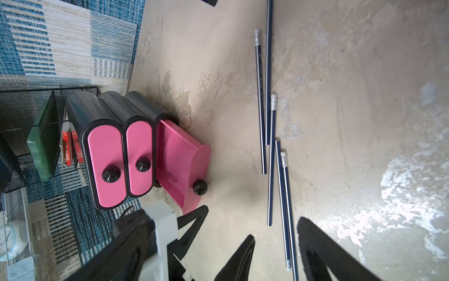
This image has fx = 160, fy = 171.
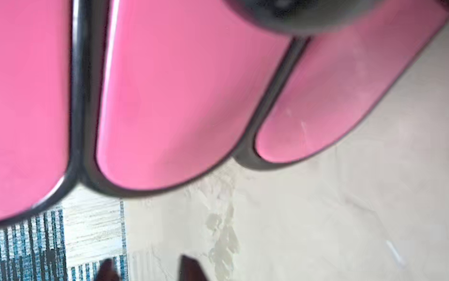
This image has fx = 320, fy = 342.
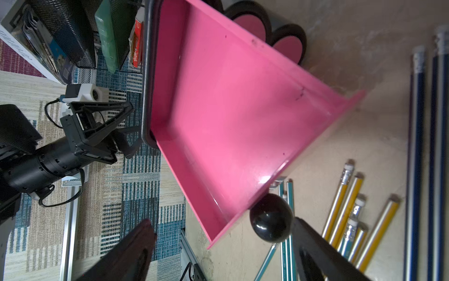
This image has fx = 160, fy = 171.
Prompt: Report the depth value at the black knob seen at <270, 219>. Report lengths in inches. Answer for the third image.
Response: 4.2 inches.

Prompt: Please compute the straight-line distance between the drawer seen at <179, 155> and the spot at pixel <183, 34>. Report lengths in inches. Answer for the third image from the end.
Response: 9.9 inches.

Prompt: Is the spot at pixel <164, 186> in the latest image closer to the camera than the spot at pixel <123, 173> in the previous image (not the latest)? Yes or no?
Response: No.

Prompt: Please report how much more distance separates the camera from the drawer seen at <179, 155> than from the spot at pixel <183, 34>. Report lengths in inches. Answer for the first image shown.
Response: 2.8 inches.

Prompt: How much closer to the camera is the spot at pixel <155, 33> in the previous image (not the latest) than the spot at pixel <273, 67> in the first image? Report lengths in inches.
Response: 5.8 inches.

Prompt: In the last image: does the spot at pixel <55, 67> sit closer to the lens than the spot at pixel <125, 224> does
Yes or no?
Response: Yes.

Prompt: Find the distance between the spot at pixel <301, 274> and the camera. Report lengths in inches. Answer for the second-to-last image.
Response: 8.4 inches.

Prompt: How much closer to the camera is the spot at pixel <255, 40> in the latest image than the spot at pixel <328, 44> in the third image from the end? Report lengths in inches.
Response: 3.3 inches.

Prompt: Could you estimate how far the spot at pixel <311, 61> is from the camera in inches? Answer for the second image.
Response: 3.8 inches.

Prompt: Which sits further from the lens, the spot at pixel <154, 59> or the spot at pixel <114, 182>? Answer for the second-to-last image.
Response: The spot at pixel <114, 182>.

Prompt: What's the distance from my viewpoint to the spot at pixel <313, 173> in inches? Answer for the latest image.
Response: 7.6 inches.

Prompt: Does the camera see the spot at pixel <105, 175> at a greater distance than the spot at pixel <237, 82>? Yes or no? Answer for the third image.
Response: Yes.

